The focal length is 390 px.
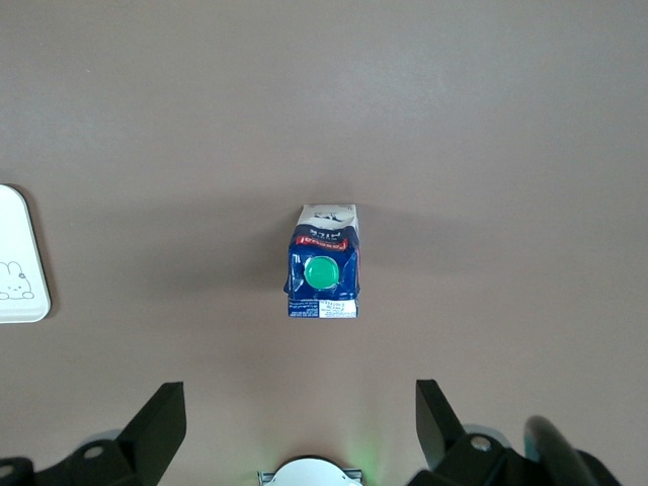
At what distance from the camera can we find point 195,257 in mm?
599

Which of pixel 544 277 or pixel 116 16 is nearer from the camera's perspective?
pixel 116 16

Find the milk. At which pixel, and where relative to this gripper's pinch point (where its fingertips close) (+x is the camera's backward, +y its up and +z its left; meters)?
(322, 263), offset (-0.222, 0.041, -0.007)

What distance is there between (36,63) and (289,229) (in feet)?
1.345

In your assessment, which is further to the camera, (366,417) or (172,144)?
(366,417)

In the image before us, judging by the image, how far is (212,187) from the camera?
570mm

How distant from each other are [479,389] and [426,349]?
0.119 metres

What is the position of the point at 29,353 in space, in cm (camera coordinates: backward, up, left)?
(-65.3, -18.4, 49.9)

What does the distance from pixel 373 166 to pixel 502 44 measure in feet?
0.751

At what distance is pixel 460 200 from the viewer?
566 millimetres

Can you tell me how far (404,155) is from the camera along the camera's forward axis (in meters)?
0.551

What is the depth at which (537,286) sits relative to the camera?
1.962 ft

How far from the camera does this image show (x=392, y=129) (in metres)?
0.541

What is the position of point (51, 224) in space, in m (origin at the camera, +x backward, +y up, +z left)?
(-0.590, 0.031, 0.418)

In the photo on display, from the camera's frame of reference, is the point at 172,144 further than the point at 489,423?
No

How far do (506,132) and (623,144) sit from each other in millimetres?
163

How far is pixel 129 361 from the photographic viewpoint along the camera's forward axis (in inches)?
25.66

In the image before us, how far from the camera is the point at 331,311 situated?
0.398 meters
